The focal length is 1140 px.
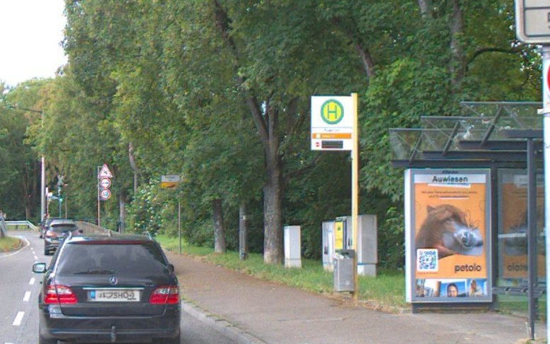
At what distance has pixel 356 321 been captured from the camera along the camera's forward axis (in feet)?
56.7

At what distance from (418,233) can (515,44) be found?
8535 millimetres

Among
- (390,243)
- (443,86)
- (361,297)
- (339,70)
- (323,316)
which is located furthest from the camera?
(390,243)

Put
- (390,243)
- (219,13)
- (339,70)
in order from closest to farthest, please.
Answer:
(339,70) < (219,13) < (390,243)

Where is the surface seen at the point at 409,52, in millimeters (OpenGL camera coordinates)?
(2586, 2194, -22761)

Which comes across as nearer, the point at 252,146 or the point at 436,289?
the point at 436,289

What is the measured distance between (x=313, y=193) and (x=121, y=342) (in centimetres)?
3100

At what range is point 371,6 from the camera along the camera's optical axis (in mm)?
22446

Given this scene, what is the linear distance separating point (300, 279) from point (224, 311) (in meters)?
6.89

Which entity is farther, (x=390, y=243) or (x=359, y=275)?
(x=390, y=243)

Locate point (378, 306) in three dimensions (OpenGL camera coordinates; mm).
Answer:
(1749, -2181, -19674)

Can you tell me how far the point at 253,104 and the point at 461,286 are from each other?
15.1 meters

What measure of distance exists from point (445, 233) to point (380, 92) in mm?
4644

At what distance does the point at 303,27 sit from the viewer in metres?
23.1

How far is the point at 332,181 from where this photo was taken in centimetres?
3642

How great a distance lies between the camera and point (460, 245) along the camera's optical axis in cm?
1843

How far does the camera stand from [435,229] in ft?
60.2

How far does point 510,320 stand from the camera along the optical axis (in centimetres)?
1694

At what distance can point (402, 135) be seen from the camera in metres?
22.6

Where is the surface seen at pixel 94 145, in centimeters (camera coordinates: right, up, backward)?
(-1229, 179, -7718)

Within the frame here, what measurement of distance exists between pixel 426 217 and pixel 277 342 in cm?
459

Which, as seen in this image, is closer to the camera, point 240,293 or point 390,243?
point 240,293

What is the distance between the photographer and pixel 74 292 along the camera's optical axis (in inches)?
503
